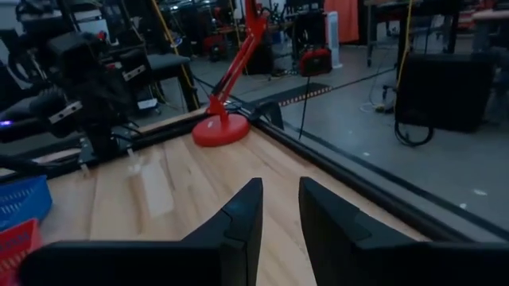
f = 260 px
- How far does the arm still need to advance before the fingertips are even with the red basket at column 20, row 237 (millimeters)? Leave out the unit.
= 194
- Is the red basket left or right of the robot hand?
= left
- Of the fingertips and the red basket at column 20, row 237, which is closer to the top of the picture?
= the fingertips
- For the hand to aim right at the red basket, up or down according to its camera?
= down
